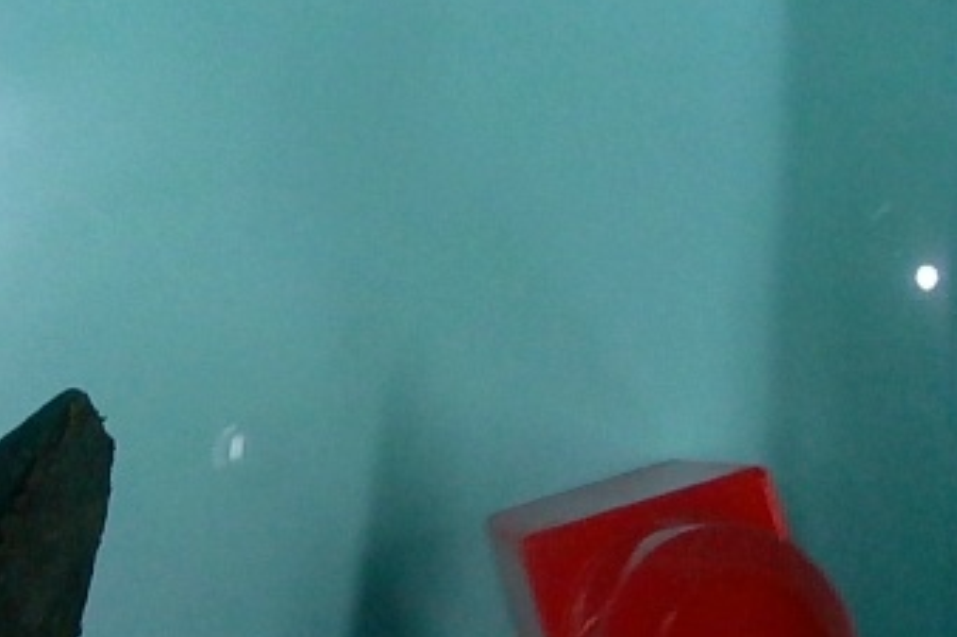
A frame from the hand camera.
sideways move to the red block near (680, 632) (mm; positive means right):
12
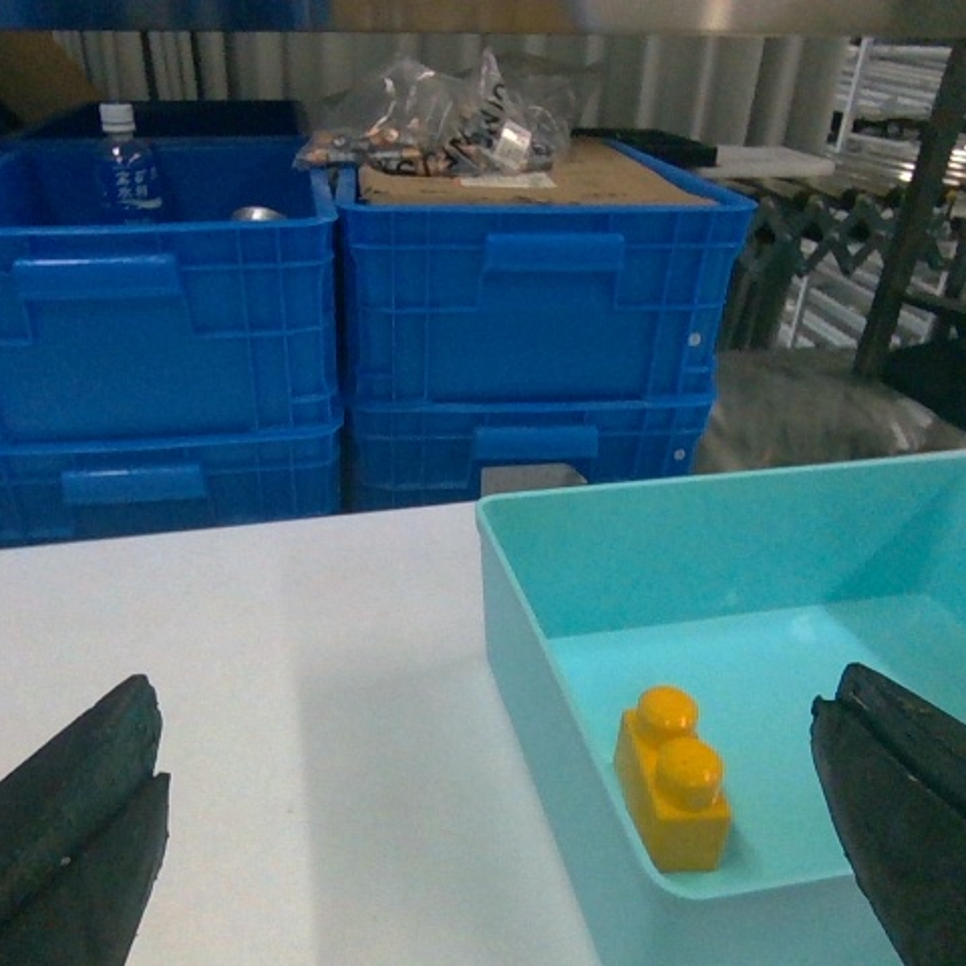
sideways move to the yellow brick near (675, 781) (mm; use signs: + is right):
92
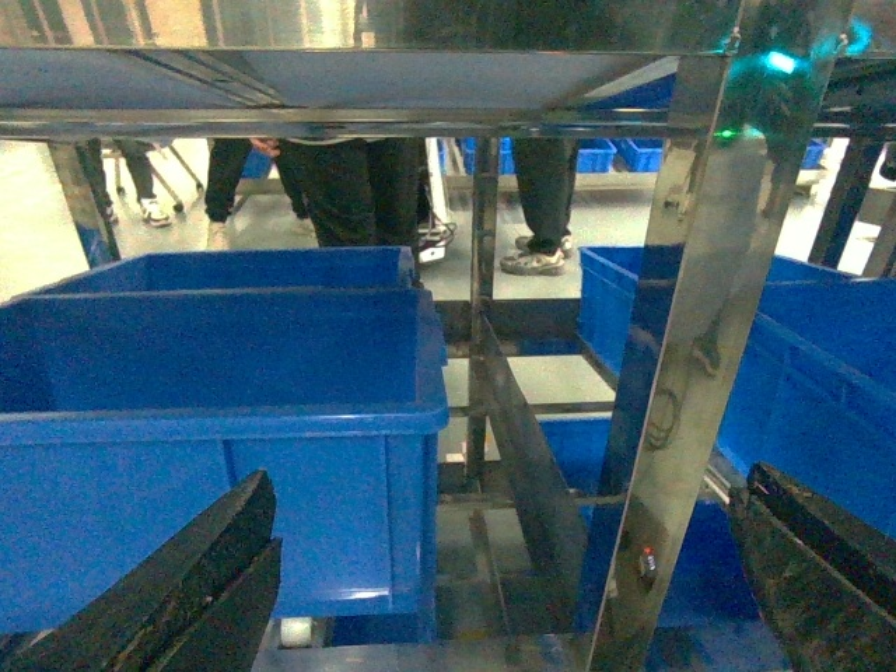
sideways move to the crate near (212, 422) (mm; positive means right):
-152
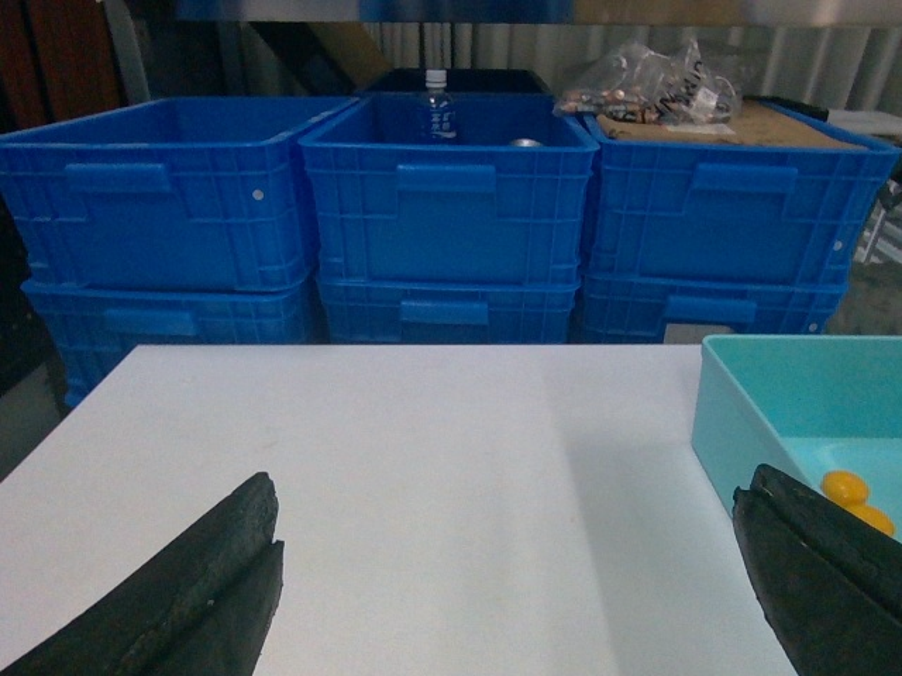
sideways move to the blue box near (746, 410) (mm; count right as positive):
182
